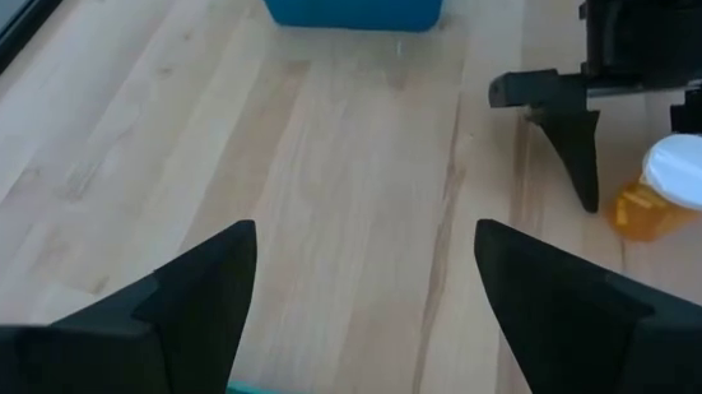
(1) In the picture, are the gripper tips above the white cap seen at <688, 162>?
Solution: no
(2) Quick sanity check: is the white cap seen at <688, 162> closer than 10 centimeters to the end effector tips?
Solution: no
